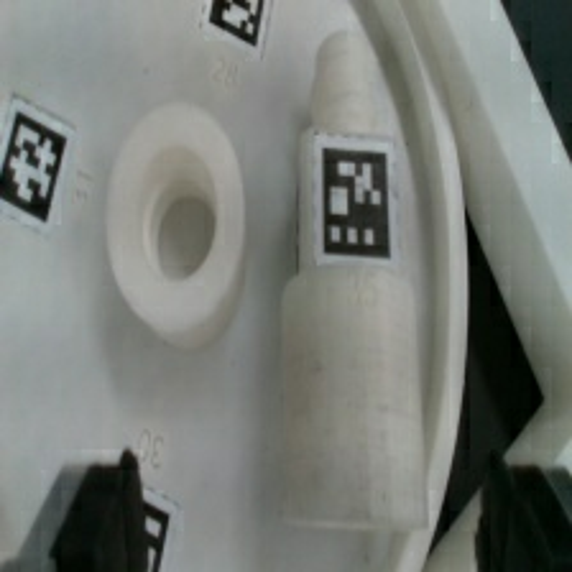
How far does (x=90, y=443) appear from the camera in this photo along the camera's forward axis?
14.2cm

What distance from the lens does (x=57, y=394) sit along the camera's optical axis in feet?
0.470

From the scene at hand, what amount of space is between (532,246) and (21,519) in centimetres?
18.4

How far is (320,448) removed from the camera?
0.106 m

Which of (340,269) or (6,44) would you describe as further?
(6,44)

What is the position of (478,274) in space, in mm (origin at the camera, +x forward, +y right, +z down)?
(164, 76, -2)

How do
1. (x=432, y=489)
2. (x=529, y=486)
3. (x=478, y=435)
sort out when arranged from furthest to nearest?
(x=478, y=435), (x=432, y=489), (x=529, y=486)

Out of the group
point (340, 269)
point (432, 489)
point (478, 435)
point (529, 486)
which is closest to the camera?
point (529, 486)

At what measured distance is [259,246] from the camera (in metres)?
0.155

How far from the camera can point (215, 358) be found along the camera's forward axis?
14.8cm

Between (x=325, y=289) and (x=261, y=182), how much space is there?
2.16 inches

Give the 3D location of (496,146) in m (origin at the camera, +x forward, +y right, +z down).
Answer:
(0.142, 0.073, -0.027)

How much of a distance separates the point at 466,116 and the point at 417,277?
3.7 centimetres

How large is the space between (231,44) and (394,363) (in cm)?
10.0

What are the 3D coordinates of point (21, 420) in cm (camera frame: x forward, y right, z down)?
(14.1, -9.4, 2.7)

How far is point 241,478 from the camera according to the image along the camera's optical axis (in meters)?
0.144

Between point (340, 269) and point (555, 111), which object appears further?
point (555, 111)

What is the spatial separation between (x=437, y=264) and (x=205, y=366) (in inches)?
3.53

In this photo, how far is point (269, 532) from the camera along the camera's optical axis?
0.467 ft

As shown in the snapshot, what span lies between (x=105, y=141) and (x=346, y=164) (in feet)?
0.309

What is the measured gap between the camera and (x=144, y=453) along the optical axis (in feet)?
0.468

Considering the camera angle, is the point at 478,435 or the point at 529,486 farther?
the point at 478,435

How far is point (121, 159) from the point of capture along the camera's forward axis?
0.128 metres
